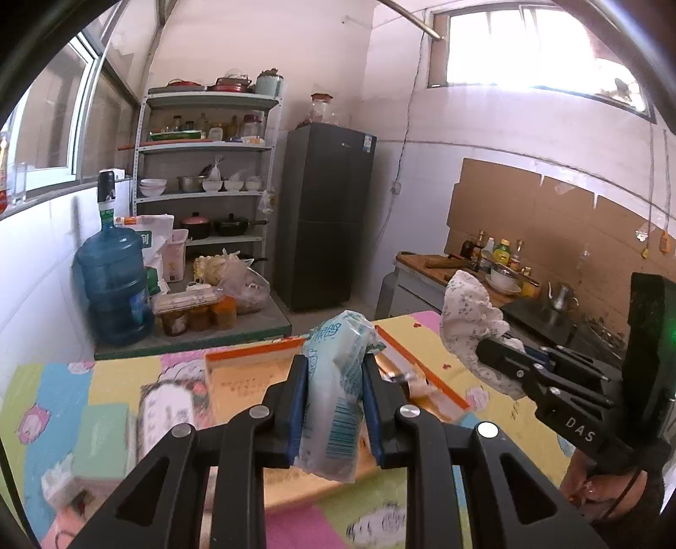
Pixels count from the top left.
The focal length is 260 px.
1. Give me the range from the camera to the dark fridge. [inches]
72.3
2. I'm wondering how far the surface at (308, 322) is from the surface at (533, 254). [inches]
64.2
3. Which is at less depth: the orange-rimmed tray near (254, 353) or the surface at (496, 346)?
surface at (496, 346)
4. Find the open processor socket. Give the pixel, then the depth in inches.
Open processor socket not visible
